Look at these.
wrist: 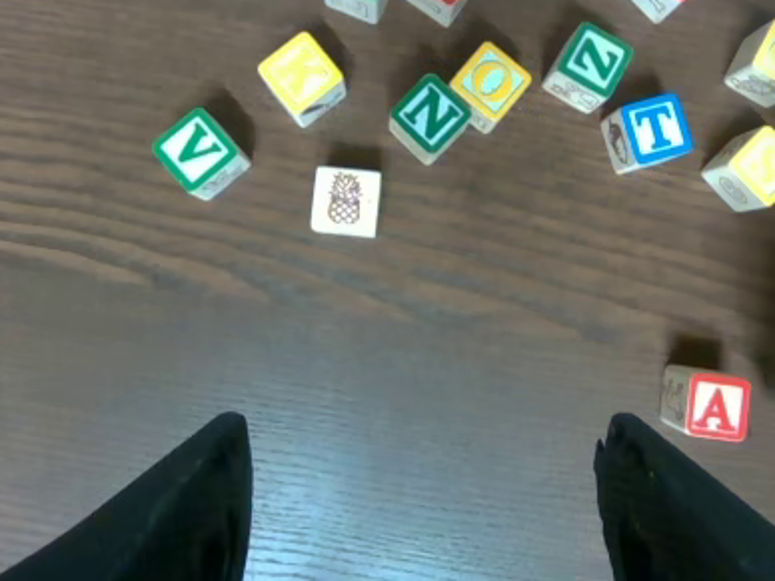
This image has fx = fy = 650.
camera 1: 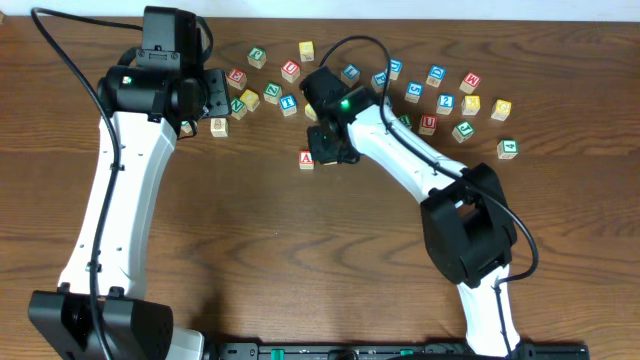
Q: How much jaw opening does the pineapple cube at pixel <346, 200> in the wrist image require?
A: 1.3 inches
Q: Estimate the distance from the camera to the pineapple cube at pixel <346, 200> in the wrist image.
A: 11.9 inches
